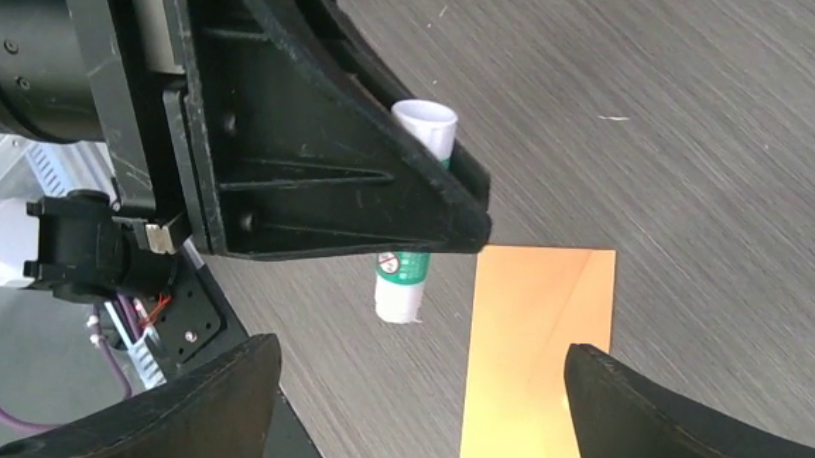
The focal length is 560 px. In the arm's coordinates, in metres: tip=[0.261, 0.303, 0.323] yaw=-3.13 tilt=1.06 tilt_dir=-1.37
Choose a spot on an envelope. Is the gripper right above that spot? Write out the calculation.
Envelope: pixel (543, 297)
Spot straight below the gripper: (549, 367)
Gap right in the picture ≈ -0.003 m
Gap up in the picture ≈ 0.055 m
Picture right, in the arm's axes = (cos(yaw), sin(yaw)) = (cos(-3.13), sin(-3.13)) = (-1.000, -0.012)
Picture up, in the arm's axes = (-sin(yaw), cos(yaw)) = (0.012, -1.000)
Move = gap right × picture right + gap up × picture up = -0.003 × (-1.000, -0.012) + 0.055 × (0.012, -1.000) = (0.004, -0.055) m
New position = tip + move = (0.261, 0.303) + (0.004, -0.055) = (0.265, 0.248) m
Distance to move = √(0.004² + (-0.055)²) = 0.055 m
Lined up (within 0.02 m)? 0.055 ≥ 0.02, so no
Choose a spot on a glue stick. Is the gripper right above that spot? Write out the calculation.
Glue stick: pixel (430, 120)
Spot straight below the gripper: (549, 367)
Gap right in the picture ≈ 0.002 m
Gap up in the picture ≈ 0.067 m
Picture right, in the arm's axes = (cos(yaw), sin(yaw)) = (cos(-3.13), sin(-3.13)) = (-1.000, -0.012)
Picture up, in the arm's axes = (-sin(yaw), cos(yaw)) = (0.012, -1.000)
Move = gap right × picture right + gap up × picture up = 0.002 × (-1.000, -0.012) + 0.067 × (0.012, -1.000) = (-0.001, -0.067) m
New position = tip + move = (0.261, 0.303) + (-0.001, -0.067) = (0.260, 0.236) m
Distance to move = √((-0.001)² + (-0.067)²) = 0.067 m
Lined up (within 0.02 m)? 0.067 ≥ 0.02, so no
